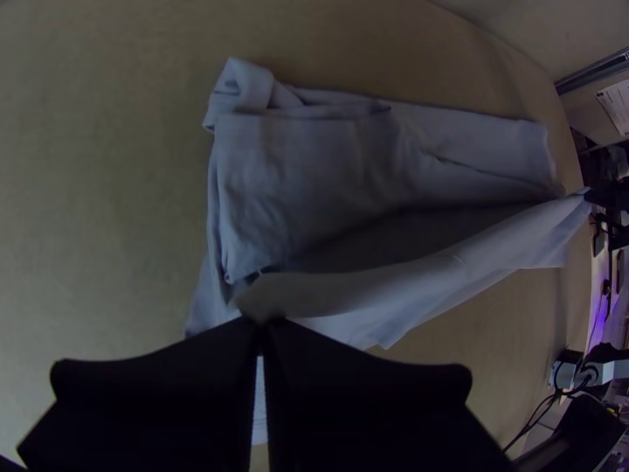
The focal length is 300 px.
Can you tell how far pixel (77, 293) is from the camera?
Depth: 6.6 inches.
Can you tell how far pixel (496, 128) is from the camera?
Depth: 14.0 inches.
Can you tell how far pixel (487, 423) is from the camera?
Depth: 12.9 inches.
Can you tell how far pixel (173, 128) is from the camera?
Depth: 8.1 inches.
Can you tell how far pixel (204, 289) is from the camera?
Depth: 8.0 inches.
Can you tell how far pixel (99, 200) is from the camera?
Depth: 7.1 inches.
